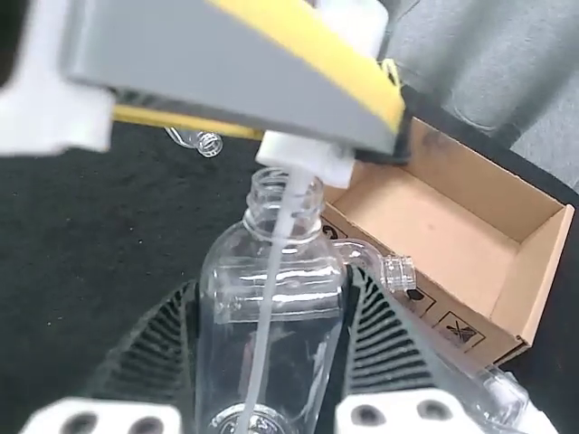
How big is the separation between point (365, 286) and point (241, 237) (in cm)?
3.9

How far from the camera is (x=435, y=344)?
0.22m

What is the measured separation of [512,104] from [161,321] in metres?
0.62

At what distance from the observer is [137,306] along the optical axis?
0.750 ft

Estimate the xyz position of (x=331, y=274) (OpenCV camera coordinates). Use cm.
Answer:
(1.4, 1.8, 12.0)

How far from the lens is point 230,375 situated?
0.12 m

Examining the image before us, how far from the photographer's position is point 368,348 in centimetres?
9.6

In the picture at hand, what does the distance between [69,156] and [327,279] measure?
238 mm

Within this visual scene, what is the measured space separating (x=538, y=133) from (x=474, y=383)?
1.590ft

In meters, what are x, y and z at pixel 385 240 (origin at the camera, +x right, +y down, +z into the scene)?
(0.075, 0.021, 0.304)

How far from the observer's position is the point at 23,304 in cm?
21.5

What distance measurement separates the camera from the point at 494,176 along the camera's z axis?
0.32 meters

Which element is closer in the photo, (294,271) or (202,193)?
(294,271)

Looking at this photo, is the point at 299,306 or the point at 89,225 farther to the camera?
the point at 89,225

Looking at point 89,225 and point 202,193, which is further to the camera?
point 202,193

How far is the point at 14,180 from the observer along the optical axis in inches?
10.34

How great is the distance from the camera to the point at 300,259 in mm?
117
